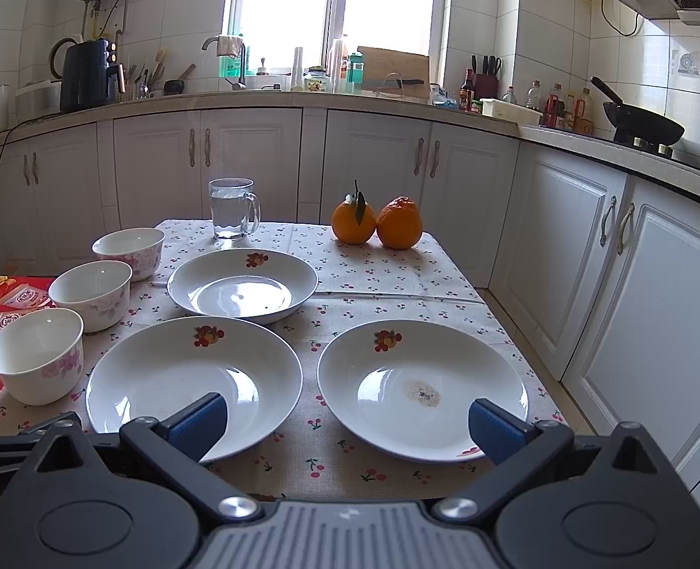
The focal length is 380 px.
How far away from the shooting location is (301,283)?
466mm

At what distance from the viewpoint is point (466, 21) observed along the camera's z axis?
4.864 feet

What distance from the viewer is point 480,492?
0.191 ft

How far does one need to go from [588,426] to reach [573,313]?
0.340 metres

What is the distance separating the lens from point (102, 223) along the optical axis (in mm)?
1299

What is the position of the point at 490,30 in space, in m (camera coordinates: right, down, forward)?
(0.704, -1.307, 1.496)

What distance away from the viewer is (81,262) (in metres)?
1.361

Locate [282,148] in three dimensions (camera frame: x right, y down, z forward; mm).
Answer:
(-237, -488, 1268)

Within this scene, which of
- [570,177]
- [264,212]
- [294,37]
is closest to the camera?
[570,177]

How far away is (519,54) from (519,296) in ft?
3.624

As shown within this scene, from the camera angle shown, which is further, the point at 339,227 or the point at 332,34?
the point at 332,34

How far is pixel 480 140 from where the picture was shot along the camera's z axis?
4.247 feet

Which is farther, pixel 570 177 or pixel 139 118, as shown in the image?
pixel 139 118

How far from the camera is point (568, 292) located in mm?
1019

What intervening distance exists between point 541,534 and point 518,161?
4.977 ft

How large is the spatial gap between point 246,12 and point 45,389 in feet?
6.344

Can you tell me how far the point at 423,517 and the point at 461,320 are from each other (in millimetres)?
422

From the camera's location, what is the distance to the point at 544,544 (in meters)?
0.040

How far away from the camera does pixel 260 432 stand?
0.247 meters

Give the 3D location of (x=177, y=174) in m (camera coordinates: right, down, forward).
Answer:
(-0.642, -0.421, 1.263)

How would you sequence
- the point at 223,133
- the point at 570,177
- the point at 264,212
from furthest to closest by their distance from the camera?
the point at 264,212 > the point at 223,133 > the point at 570,177

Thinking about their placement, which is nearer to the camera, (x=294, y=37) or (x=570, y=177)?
(x=570, y=177)

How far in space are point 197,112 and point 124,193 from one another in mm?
435
